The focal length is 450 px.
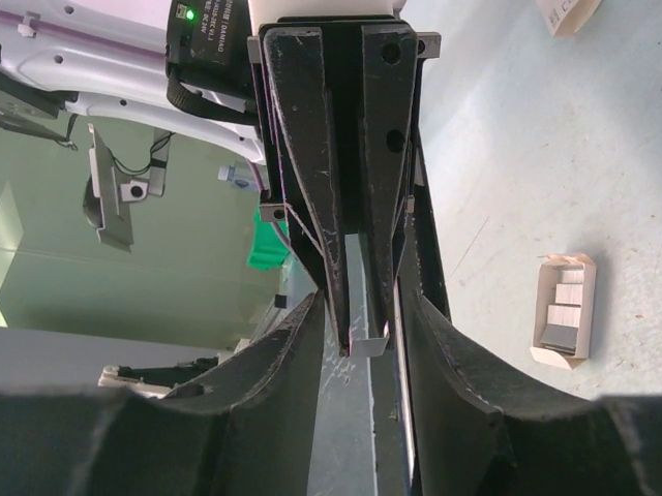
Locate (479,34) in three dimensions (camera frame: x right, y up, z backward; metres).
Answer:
(0.142, 0.205, -0.414)

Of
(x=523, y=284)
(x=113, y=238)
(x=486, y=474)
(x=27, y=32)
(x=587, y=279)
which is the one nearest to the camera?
(x=486, y=474)

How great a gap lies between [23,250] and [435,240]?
1.726 m

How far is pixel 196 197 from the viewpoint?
1623 millimetres

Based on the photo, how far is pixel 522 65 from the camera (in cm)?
34.4

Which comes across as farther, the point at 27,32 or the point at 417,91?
the point at 27,32

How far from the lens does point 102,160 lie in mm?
830

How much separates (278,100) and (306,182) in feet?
0.107

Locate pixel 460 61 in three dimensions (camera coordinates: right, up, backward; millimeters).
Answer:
(132, 189, -440)

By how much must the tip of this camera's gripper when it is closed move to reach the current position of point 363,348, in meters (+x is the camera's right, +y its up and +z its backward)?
(0.000, -0.019, -0.012)

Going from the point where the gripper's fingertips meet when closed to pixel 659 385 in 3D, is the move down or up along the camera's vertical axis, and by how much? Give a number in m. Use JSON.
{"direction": "down", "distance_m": 0.050}

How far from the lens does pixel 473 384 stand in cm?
7.1

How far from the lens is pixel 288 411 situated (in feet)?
0.239

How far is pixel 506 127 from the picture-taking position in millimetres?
351

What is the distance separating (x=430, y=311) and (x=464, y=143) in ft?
1.072

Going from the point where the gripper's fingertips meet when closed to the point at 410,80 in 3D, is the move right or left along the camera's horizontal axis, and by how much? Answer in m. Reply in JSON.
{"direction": "right", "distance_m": 0.019}

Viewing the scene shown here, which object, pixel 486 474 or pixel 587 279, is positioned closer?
pixel 486 474

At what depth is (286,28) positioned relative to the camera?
0.167 m

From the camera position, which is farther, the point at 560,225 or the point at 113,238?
the point at 113,238

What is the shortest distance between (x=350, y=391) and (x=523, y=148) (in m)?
0.353

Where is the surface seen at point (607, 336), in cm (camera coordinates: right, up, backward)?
(15.2, -4.9, -23.1)

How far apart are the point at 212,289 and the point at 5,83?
1559mm

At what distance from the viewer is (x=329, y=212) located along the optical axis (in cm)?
16.9

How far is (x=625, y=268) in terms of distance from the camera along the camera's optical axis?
0.228 metres

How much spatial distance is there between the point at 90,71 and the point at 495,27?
0.337 m

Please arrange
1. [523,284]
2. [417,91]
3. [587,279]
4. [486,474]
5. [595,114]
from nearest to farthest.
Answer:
1. [486,474]
2. [417,91]
3. [587,279]
4. [595,114]
5. [523,284]

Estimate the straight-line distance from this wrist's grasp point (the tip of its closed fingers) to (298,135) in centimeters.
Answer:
6.8
